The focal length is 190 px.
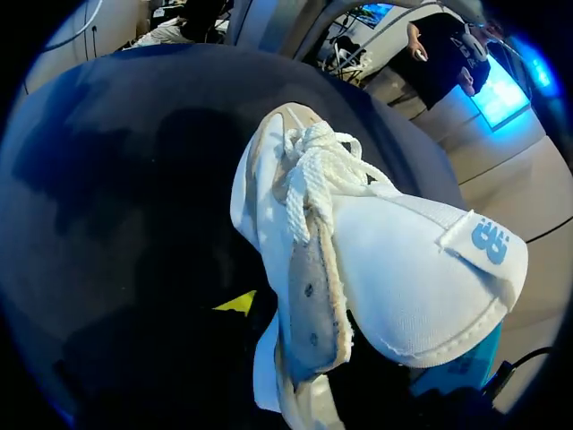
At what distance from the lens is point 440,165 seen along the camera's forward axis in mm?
460

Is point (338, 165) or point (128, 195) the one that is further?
point (128, 195)

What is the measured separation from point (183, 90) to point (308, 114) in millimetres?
187

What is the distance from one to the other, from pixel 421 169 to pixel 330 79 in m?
0.29

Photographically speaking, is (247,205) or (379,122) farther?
(379,122)

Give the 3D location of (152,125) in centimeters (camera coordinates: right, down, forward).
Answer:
(-14.4, -10.2, 15.1)

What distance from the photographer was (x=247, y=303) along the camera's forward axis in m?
0.14

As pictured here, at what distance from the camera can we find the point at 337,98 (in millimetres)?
293

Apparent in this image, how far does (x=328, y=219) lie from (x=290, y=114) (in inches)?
3.41

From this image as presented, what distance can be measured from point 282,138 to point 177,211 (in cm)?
10.5

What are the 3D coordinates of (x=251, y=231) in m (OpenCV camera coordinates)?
(-0.022, 0.008, 0.124)

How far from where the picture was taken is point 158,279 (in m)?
0.12

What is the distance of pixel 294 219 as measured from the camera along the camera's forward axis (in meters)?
0.07

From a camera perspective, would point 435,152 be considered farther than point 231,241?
Yes

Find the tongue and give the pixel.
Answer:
(412,279)

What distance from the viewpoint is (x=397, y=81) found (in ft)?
2.16

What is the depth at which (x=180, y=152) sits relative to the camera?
156mm

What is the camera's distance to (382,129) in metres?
0.32
